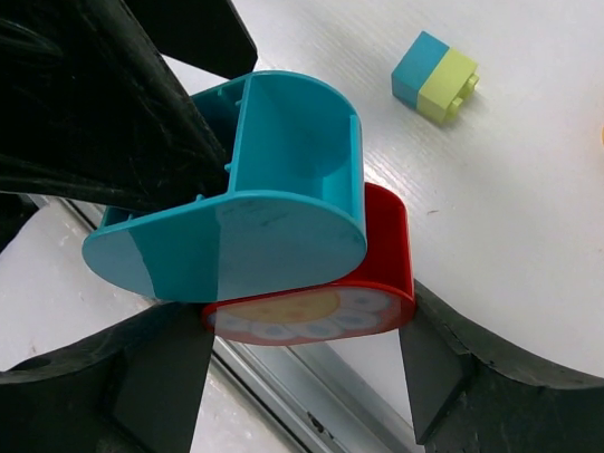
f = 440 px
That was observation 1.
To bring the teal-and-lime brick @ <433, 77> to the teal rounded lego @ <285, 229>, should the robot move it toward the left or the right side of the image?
left
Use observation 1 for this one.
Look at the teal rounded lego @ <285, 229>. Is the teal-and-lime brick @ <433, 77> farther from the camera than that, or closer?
farther
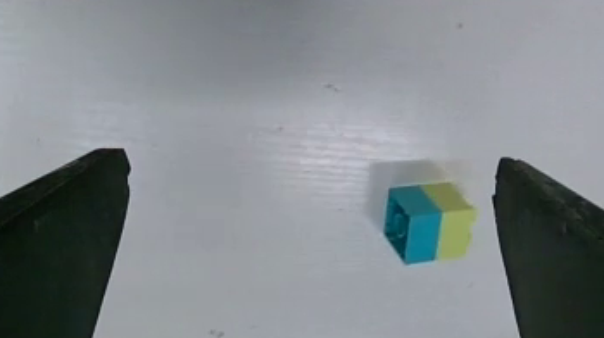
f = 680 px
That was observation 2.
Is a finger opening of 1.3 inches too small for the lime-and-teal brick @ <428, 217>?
yes
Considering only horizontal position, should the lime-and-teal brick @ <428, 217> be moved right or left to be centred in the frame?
left
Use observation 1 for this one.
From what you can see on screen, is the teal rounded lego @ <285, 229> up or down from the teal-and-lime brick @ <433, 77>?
down
